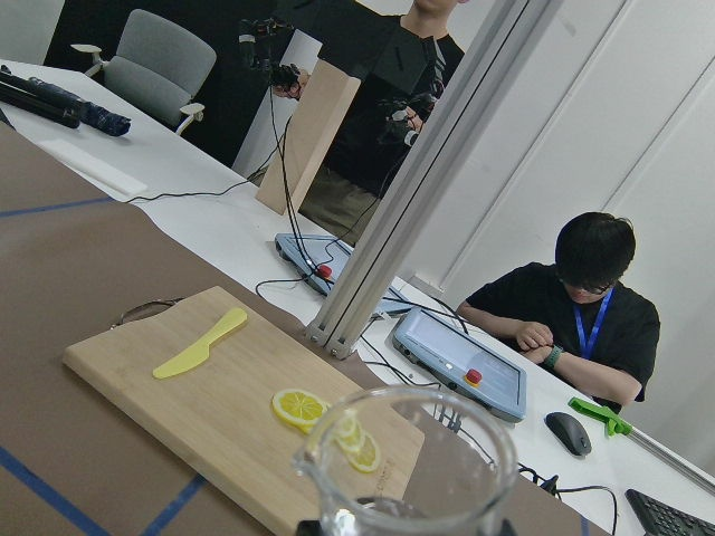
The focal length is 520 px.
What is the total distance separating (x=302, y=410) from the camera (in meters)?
0.540

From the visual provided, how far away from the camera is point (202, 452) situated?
44.3 cm

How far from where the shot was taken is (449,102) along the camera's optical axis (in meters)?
0.581

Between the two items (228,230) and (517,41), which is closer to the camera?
(517,41)

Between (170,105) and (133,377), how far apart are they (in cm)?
230.1

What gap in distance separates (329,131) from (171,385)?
37.37 inches

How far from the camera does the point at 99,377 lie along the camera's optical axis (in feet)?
1.511

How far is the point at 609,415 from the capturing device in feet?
4.067

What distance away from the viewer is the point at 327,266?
3.577ft

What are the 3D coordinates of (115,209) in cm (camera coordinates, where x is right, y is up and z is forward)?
(-35.6, 8.3, 75.6)

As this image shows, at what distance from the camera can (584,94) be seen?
7.331ft

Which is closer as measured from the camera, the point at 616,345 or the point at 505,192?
the point at 616,345

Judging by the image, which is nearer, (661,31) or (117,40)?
(661,31)

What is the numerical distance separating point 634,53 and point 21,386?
244.5cm

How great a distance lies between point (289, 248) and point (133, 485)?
76.5cm

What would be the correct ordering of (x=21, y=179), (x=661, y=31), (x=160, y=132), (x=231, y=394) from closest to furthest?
1. (x=231, y=394)
2. (x=21, y=179)
3. (x=160, y=132)
4. (x=661, y=31)

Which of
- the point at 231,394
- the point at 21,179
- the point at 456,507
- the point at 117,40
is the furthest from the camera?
the point at 117,40

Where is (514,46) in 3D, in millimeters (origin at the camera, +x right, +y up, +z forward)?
(166, 235, 551)

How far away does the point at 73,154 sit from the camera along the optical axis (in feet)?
3.512

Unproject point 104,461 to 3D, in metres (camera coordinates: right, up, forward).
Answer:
(-0.203, -0.156, 0.412)

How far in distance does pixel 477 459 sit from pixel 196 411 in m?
0.340

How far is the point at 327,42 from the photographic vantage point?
123.5cm

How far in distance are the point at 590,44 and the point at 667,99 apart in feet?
1.305
